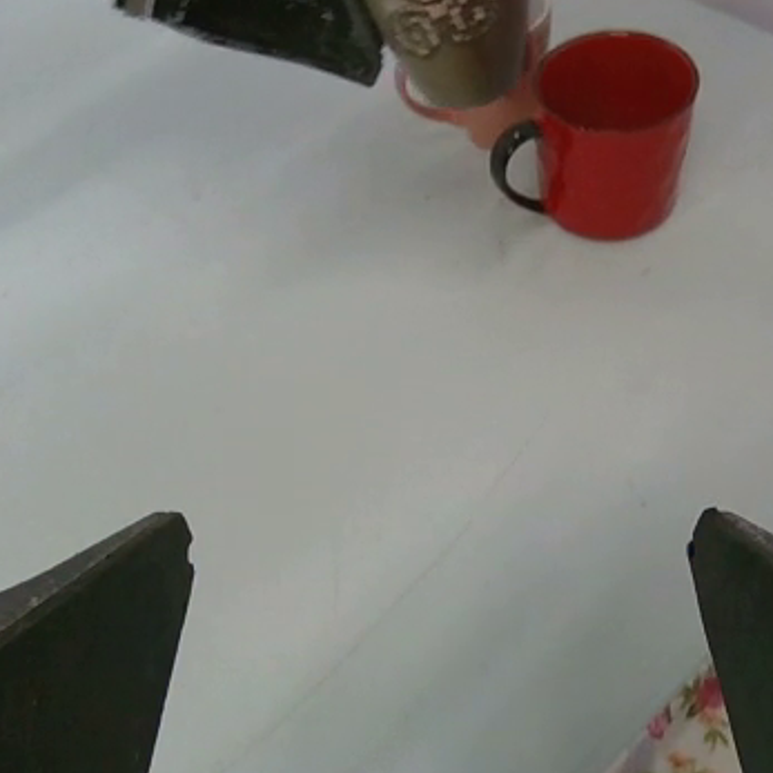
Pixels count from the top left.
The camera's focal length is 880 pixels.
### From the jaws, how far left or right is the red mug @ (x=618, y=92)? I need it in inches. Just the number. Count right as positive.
4.0

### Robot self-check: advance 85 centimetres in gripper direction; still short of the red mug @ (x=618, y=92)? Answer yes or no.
No.

